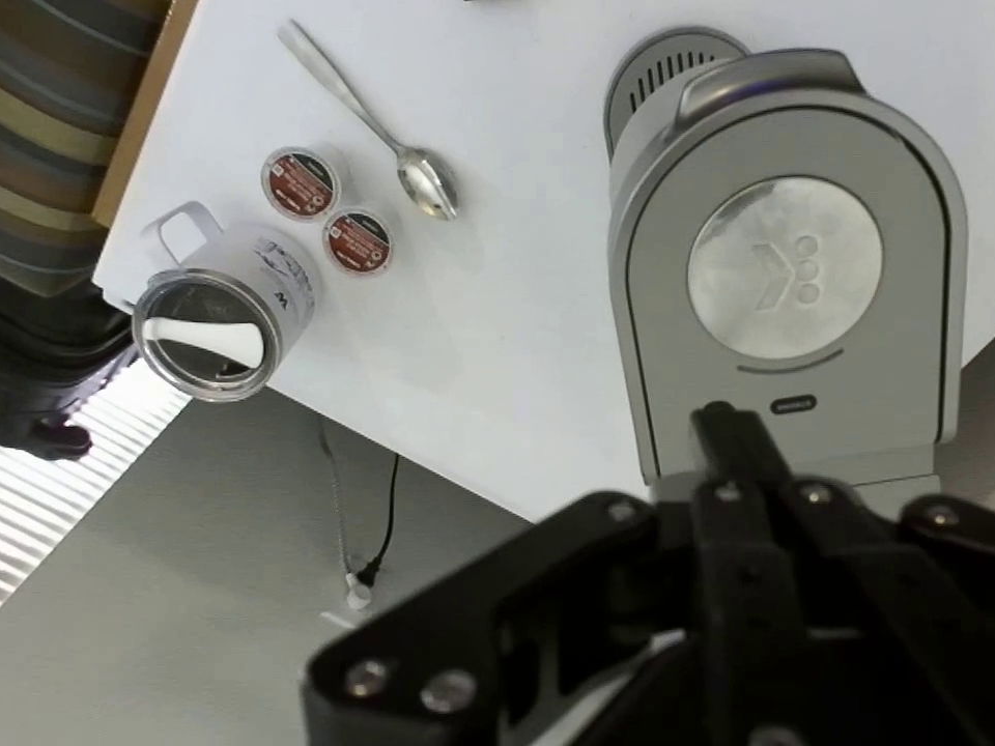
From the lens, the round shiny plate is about 9.6 inches away.
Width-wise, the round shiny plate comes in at 2.4 inches.
